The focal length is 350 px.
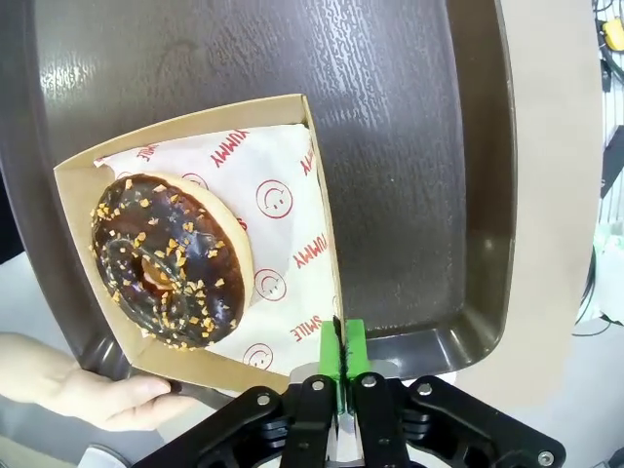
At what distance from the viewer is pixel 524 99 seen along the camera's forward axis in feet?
1.182

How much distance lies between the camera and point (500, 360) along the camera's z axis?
51.0 cm

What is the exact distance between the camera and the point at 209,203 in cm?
14.2

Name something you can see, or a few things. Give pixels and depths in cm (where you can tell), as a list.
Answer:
- chocolate donut (171, 261): 14.2 cm
- dark brown serving tray (419, 146)
- cardboard tray (186, 126)

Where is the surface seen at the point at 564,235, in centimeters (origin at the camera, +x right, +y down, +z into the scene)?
(36.9, -0.5, 42.5)

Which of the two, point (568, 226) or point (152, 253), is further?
point (568, 226)

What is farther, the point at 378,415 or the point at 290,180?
the point at 290,180

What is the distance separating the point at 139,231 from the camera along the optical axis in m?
0.144

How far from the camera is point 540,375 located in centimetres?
52.7

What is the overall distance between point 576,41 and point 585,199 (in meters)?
0.226

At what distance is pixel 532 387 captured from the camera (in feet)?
1.768

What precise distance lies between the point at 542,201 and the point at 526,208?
2.9cm

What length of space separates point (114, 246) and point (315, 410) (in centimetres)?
11.8

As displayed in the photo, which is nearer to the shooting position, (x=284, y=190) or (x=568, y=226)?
(x=284, y=190)

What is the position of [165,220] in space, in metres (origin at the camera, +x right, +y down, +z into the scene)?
(-0.062, -0.008, 0.141)

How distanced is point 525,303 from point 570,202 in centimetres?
16.8

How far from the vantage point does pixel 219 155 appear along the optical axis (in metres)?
0.144

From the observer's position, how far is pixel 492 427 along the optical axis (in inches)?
3.01
